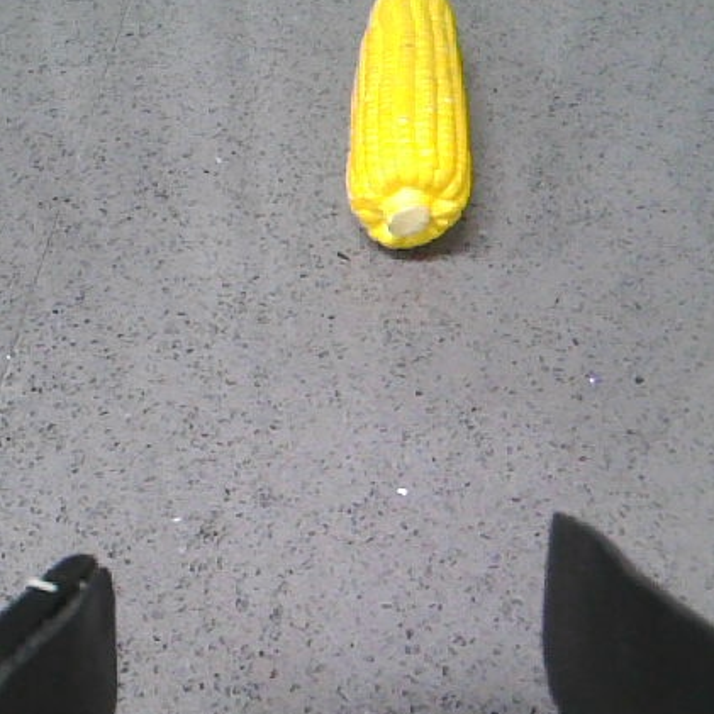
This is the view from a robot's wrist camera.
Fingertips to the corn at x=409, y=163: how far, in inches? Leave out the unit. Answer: 9.1
